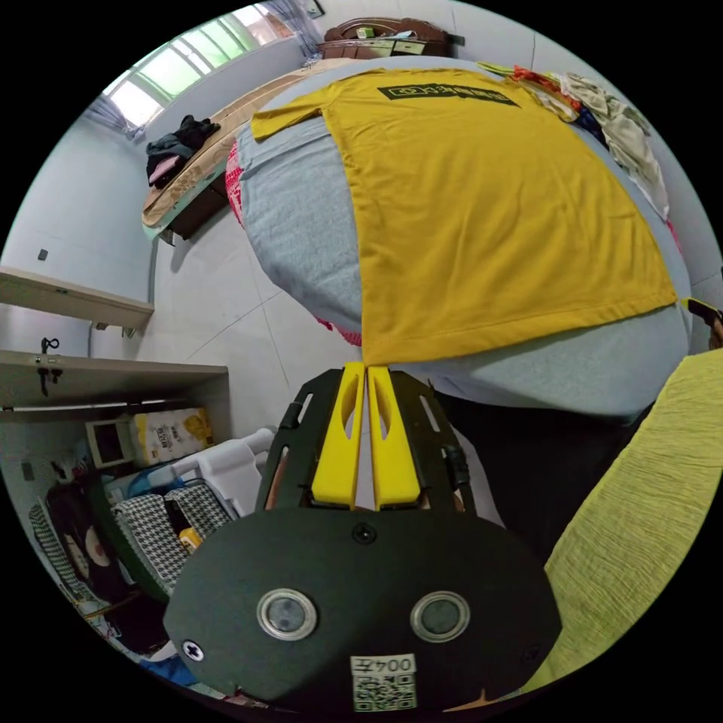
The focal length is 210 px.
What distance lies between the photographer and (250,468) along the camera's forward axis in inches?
30.07

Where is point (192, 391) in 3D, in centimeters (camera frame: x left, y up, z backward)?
(124.2, -15.8, -123.3)

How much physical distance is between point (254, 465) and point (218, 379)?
705mm

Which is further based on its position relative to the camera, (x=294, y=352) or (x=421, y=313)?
(x=294, y=352)

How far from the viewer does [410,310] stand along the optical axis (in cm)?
17.0

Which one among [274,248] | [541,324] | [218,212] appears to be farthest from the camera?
[218,212]

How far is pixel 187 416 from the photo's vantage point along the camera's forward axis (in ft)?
3.465

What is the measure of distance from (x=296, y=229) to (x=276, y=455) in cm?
23.3

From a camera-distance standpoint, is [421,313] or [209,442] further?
[209,442]

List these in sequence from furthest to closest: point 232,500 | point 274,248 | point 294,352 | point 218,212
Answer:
point 218,212, point 294,352, point 232,500, point 274,248

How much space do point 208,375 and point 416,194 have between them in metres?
1.356

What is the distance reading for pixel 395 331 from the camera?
174mm

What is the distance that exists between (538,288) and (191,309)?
190.0 centimetres

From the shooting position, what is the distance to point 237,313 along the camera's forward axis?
1162 mm

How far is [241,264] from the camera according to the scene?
117.5 centimetres

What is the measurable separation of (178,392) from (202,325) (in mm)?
526

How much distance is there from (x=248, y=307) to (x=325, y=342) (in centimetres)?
57.5

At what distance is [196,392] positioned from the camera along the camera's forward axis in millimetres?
1222

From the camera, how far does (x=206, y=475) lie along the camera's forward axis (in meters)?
0.608

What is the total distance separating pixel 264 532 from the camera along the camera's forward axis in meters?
0.043

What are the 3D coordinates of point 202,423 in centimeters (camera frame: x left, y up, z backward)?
(107.5, -35.9, -113.8)

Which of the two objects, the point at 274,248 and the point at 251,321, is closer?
the point at 274,248

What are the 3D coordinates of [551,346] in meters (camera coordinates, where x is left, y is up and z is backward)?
(-0.177, 0.022, -0.154)
